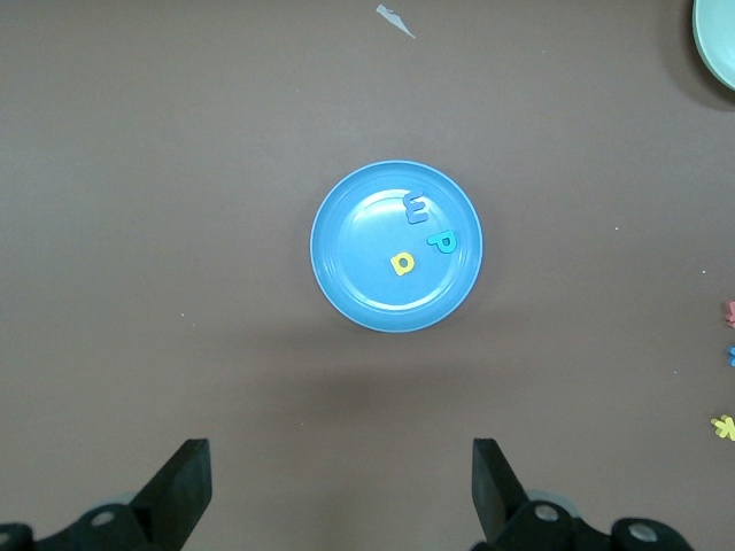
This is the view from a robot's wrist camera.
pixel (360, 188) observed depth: 517 mm
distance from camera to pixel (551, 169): 523 mm
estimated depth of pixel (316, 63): 510 mm
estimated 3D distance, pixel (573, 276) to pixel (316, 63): 395 mm
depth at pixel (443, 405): 558 mm
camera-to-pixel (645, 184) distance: 525 mm
